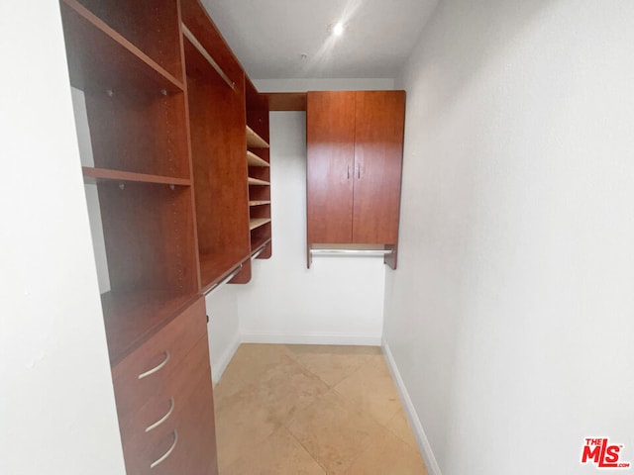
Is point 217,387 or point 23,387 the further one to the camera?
point 217,387

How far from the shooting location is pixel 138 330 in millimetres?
695

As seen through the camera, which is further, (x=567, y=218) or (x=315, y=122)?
(x=315, y=122)

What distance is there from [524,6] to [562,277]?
82cm

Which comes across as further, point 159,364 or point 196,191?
point 196,191

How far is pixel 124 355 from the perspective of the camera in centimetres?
60

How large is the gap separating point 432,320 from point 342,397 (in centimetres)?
105

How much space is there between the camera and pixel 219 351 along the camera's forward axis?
2.07 metres

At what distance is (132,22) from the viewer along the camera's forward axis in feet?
2.74

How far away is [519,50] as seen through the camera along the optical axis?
28.7 inches

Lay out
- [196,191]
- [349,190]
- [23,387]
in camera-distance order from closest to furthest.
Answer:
[23,387], [196,191], [349,190]

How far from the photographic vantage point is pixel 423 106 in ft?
4.88

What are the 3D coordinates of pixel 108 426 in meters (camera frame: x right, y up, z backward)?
(-0.42, -0.38, -0.47)

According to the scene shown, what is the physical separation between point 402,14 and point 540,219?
1.45 meters

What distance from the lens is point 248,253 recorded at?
1550 millimetres

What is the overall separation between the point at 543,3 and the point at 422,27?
1057mm

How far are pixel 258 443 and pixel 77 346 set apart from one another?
1564 mm

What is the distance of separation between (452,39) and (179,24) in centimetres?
122

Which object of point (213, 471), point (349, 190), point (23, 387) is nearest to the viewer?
point (23, 387)

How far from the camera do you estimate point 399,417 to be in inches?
64.9

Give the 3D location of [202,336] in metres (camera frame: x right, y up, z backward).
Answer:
(-0.49, -0.43, -0.98)

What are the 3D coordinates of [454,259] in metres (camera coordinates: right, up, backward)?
(0.66, -0.11, -1.10)

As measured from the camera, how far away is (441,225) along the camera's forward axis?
1.23 metres
